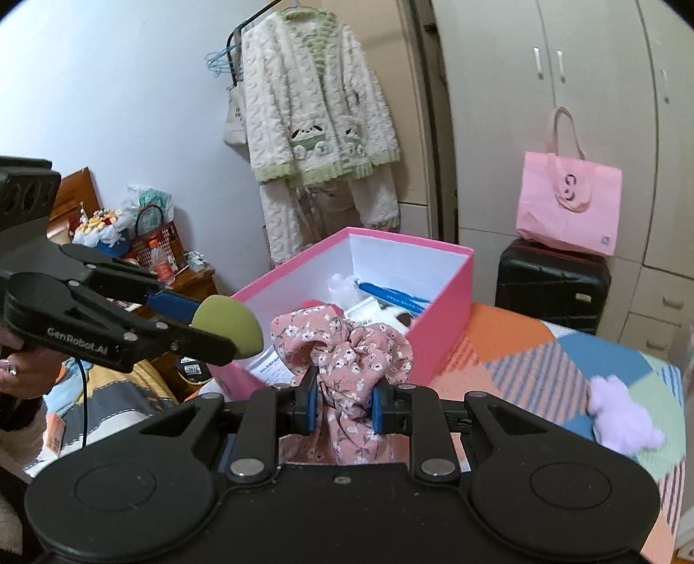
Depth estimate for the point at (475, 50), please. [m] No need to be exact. Approximately 0.72 meters.
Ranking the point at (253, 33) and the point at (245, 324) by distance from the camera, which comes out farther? the point at (253, 33)
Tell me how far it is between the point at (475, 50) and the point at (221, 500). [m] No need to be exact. I'd say 1.14 meters.
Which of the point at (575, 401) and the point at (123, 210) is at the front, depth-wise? That's the point at (575, 401).
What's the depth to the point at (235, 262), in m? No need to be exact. Depth: 1.62 meters.
